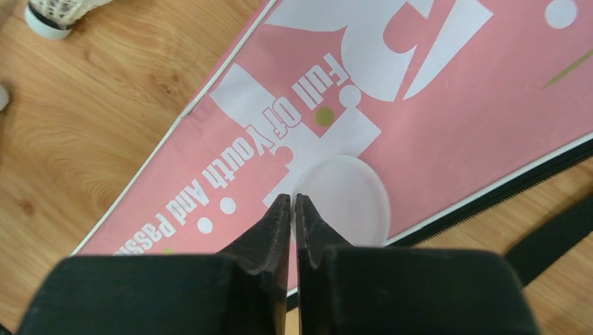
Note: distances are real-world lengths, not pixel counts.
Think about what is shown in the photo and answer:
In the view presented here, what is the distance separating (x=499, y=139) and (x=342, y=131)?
8.9 cm

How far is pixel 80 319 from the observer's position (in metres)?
0.030

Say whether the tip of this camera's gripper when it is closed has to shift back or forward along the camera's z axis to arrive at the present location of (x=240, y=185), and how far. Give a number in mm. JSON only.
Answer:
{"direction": "forward", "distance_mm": 47}

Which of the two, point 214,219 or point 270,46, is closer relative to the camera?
point 270,46

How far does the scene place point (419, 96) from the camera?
171 millimetres

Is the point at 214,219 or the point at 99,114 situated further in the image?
the point at 99,114

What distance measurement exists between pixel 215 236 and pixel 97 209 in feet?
0.364

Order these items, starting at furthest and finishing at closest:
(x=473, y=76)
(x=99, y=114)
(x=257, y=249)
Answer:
1. (x=99, y=114)
2. (x=473, y=76)
3. (x=257, y=249)

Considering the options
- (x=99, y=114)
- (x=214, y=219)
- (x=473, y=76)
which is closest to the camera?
(x=473, y=76)

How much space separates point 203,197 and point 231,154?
37 mm

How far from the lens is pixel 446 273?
0.033m

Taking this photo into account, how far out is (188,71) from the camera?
215mm

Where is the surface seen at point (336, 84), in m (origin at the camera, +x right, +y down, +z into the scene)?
(0.025, -0.048, 0.175)

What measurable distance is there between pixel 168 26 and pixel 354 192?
0.176 meters

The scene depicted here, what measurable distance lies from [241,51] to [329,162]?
0.090 m

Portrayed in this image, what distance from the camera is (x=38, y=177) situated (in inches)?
9.83

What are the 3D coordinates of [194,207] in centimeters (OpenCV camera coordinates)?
(-6.8, 2.9, 20.6)

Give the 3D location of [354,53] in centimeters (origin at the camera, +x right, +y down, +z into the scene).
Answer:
(3.5, -6.5, 17.3)

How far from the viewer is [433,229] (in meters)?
0.184

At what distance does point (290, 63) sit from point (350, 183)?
0.080m

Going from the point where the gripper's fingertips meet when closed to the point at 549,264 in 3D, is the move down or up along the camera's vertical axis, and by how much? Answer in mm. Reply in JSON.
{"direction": "down", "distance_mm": 41}

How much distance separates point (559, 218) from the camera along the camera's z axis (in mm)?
174

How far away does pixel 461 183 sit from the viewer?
0.574ft

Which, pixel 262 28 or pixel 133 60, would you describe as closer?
pixel 262 28

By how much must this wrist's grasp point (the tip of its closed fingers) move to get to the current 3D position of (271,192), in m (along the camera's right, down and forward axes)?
(-0.008, -0.001, 0.042)

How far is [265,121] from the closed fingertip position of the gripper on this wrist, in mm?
58

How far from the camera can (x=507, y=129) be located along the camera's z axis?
0.168 m
